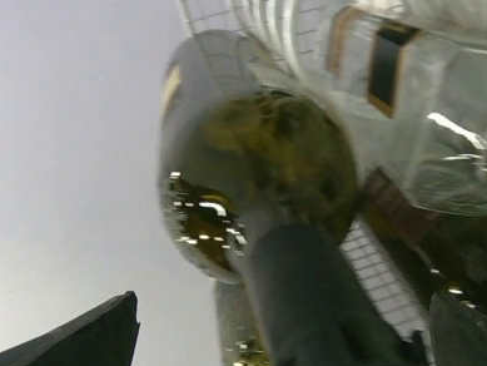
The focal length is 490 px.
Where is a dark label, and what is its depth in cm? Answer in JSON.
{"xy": [394, 34], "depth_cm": 21.5}
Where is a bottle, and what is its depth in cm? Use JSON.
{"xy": [258, 177], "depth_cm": 15.4}
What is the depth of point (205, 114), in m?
0.17
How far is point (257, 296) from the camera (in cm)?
12.6
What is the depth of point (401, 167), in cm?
20.0
